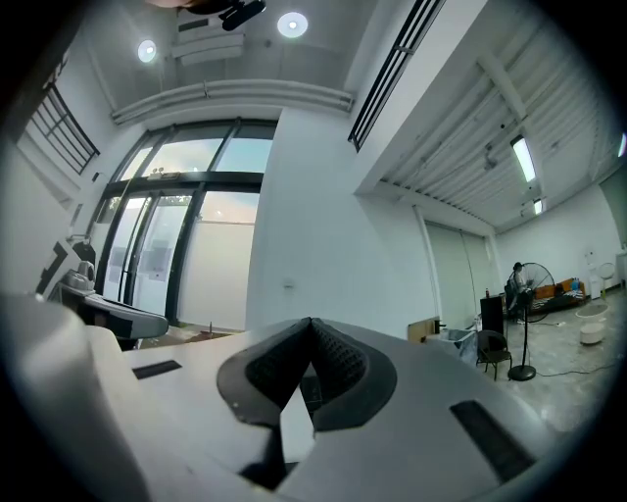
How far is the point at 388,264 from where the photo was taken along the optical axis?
162.4 cm

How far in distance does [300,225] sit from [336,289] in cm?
74.4

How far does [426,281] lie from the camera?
5.523 ft

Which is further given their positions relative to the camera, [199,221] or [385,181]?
[385,181]

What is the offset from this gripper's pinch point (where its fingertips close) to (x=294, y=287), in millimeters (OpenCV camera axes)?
(-163, 318, 1219)

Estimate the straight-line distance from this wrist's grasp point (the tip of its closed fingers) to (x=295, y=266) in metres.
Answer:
1.299

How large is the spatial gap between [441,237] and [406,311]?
1852 mm

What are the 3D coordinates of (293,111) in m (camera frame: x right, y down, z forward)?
(-0.384, -2.688, 2.302)

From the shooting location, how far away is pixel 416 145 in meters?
1.318

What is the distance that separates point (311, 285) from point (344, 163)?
5.946 ft

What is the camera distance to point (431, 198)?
2172mm

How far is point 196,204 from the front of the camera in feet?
5.345

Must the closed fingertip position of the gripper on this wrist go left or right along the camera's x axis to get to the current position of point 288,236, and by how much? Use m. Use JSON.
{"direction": "left", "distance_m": 0.237}

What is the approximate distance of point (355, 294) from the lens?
4.667ft

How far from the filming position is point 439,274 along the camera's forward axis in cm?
200.3

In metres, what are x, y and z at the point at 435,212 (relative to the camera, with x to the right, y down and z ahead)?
(2.203, -0.631, 2.180)

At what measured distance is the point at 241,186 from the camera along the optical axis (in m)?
1.878

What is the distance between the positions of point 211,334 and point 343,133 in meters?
3.499

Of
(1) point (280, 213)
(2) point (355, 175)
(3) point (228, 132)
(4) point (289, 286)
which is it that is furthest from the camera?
(3) point (228, 132)

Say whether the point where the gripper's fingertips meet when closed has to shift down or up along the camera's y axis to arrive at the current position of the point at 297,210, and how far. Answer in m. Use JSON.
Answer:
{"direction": "up", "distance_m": 0.458}

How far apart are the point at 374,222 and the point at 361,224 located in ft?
0.668

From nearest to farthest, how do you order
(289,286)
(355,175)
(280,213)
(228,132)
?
(289,286)
(280,213)
(355,175)
(228,132)

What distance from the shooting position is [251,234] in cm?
172.5

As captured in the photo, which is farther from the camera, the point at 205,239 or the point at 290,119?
the point at 290,119

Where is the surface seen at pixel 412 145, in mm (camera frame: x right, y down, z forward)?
(1168, -1189, 1332)

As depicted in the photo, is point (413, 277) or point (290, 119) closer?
point (413, 277)

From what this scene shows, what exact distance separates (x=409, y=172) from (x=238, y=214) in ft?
7.788
